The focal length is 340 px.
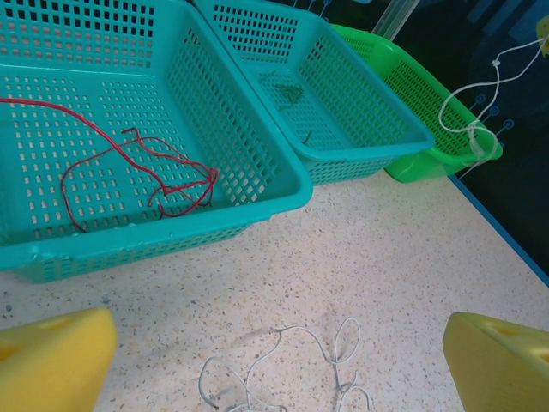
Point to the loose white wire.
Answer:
(322, 349)

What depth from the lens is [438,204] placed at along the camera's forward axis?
58.6cm

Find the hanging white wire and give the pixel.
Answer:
(467, 116)

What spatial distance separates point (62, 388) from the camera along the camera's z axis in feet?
0.240

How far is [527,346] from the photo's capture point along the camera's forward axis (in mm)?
70

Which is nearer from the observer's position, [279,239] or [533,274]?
[279,239]

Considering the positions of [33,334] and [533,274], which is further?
[533,274]

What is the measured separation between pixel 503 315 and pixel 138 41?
625 millimetres

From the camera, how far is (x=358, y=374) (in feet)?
1.062

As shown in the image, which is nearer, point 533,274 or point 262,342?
point 262,342

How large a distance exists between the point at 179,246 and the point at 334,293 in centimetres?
17.9

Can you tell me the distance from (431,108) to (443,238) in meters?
0.321

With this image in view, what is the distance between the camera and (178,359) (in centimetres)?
26.8

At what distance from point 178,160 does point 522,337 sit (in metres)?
0.363

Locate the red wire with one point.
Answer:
(141,168)

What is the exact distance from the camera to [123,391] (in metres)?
0.240

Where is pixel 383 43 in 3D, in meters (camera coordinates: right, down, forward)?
(0.243, -0.363, 0.742)

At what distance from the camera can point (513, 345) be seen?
70mm

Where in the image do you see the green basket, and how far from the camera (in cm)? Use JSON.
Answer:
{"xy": [412, 86], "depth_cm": 73.4}

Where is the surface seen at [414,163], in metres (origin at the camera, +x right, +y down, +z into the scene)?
(0.223, -0.067, 0.528)

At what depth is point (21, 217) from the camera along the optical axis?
0.280 m
